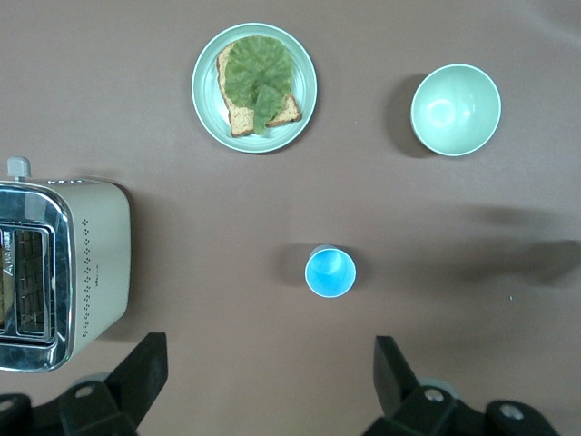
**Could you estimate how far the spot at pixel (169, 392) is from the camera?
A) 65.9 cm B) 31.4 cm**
A) 65.9 cm

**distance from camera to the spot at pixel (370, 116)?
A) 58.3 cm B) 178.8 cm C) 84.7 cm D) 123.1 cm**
A) 58.3 cm

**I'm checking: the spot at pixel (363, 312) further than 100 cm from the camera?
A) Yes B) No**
B) No

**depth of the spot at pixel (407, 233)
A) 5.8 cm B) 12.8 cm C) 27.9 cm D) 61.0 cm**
D) 61.0 cm

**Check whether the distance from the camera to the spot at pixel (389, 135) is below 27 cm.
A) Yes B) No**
B) No

